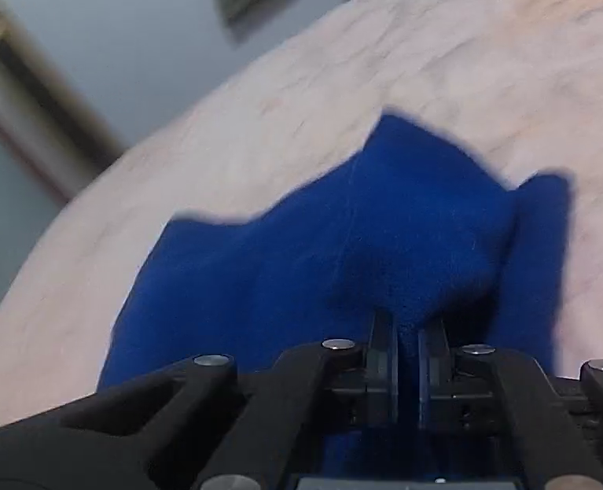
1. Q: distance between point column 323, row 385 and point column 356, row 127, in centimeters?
Approx. 31.0 cm
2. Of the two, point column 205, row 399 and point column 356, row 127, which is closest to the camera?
Point column 205, row 399
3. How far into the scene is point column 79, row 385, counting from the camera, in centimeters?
Approx. 41.7 cm
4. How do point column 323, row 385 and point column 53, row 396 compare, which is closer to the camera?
Point column 323, row 385
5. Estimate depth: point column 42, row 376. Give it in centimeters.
Approx. 48.3 cm
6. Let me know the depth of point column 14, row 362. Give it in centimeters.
Approx. 56.6 cm
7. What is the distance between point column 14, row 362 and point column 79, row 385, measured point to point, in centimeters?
Approx. 20.5 cm
